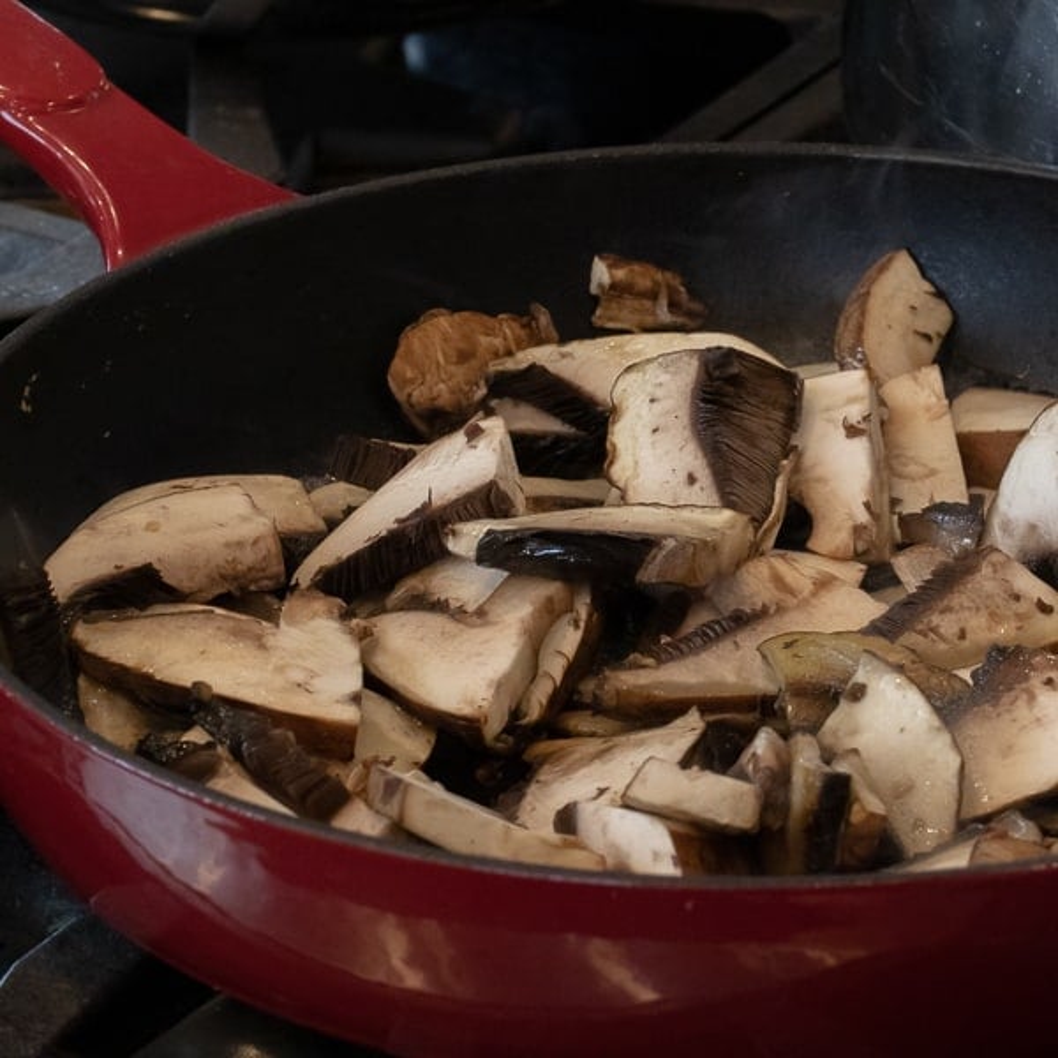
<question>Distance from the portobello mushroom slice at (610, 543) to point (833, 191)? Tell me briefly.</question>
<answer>Straight line: 0.173 m.</answer>
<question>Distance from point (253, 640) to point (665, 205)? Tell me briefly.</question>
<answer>Straight line: 0.197 m.</answer>
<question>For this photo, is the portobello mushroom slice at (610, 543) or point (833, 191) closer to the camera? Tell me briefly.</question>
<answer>the portobello mushroom slice at (610, 543)</answer>
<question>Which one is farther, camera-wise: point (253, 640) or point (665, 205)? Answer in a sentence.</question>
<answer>My answer is point (665, 205).</answer>
